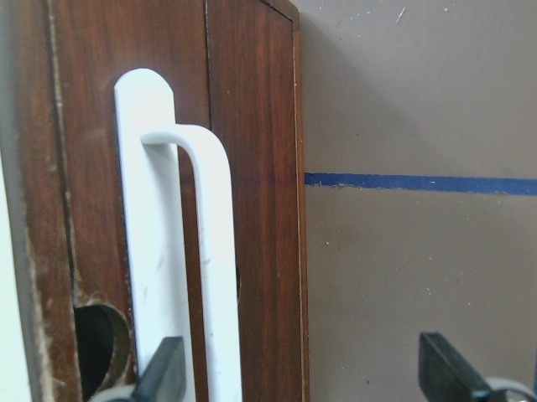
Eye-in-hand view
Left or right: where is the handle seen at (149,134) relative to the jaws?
Left.

